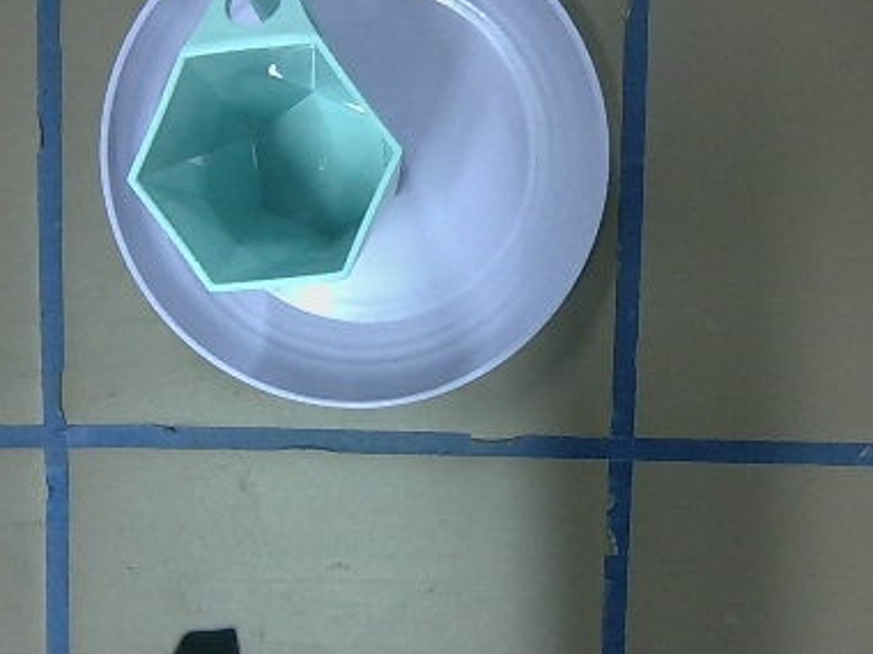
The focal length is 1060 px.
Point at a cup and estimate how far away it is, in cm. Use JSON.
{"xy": [263, 161], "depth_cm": 44.2}
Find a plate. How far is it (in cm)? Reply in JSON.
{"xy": [497, 193], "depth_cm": 44.2}
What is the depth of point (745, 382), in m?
0.450
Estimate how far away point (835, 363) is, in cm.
44.9
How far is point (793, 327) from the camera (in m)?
0.448
